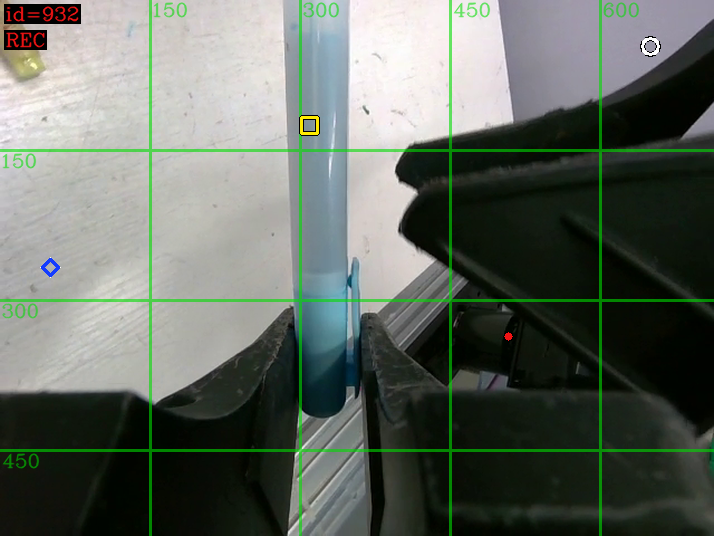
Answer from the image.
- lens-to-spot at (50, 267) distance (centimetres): 18.9
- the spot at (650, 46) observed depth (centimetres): 46.8
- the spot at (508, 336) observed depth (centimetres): 39.7
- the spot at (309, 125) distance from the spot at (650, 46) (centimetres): 54.3
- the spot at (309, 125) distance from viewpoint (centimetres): 9.7
